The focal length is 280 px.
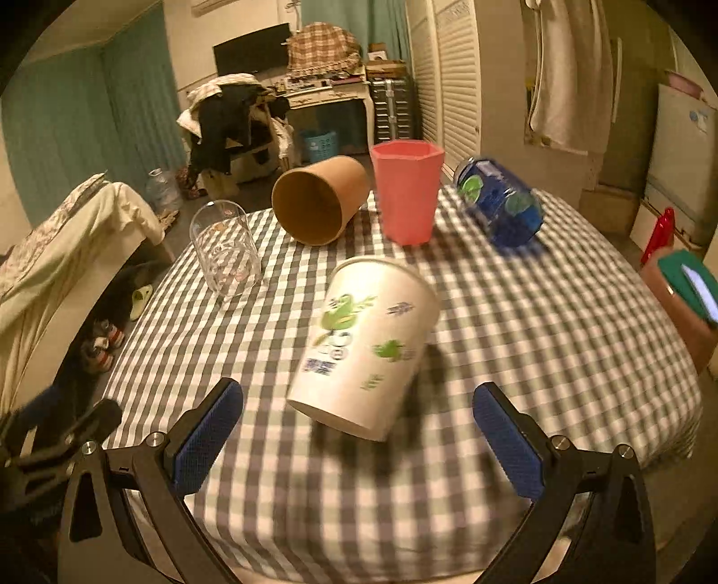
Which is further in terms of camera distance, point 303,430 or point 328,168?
point 328,168

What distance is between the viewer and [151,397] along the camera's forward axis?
169 mm

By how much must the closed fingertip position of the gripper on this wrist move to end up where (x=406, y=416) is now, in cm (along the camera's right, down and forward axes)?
(2.6, 2.9, 1.9)

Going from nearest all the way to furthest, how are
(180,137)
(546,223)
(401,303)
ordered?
(401,303)
(546,223)
(180,137)

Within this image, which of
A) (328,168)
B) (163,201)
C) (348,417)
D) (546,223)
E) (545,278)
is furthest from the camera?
(163,201)

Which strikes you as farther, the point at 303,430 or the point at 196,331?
the point at 196,331

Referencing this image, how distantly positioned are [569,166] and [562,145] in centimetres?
12.8

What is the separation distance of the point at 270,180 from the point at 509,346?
2.269 metres

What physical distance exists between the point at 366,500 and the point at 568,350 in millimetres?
166

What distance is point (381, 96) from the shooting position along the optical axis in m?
1.601

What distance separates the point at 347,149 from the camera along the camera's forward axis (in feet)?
7.200

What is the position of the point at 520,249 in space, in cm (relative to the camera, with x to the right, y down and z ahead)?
(16.2, -5.2, 24.2)

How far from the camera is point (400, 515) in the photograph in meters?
0.107

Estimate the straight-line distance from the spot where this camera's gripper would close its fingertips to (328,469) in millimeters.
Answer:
57

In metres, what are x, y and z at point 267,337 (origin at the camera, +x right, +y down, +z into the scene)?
(-0.071, 0.028, 0.204)

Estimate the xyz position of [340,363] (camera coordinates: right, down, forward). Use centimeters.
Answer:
(-0.8, 2.6, 11.6)

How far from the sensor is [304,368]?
0.123 m

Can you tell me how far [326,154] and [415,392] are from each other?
2.326 m

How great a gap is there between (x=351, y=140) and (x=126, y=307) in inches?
83.51

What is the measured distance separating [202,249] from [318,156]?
86.38 inches

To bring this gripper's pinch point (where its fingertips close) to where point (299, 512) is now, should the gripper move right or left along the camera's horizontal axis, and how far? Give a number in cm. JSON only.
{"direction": "left", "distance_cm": 3.3}

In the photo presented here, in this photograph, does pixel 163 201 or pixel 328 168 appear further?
pixel 163 201

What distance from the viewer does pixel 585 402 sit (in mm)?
126

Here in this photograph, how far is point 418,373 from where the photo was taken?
0.547 feet

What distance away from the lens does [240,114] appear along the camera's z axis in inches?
40.79

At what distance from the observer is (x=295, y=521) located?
0.354ft

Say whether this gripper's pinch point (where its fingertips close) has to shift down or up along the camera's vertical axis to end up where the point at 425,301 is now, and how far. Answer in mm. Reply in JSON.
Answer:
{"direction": "up", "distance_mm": 36}
